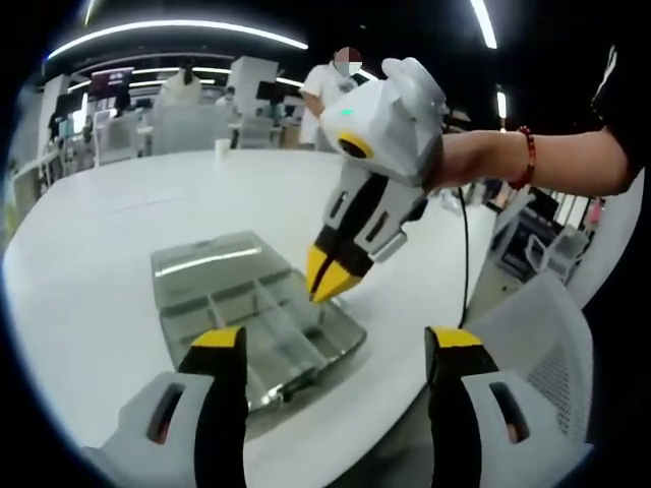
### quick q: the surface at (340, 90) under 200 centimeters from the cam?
yes

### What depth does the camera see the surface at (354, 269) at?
approx. 16.7 centimeters

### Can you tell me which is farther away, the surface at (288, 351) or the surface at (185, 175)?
the surface at (185, 175)

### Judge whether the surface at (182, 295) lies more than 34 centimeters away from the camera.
no

